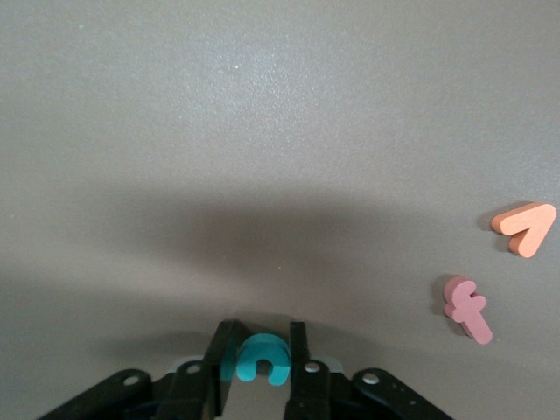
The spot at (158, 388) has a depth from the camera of 4 inches.
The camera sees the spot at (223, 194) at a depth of 6 inches.
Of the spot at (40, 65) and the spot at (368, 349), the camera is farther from the spot at (368, 349).
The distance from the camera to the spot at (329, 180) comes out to 6 inches.
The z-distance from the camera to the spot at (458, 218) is 6 inches.
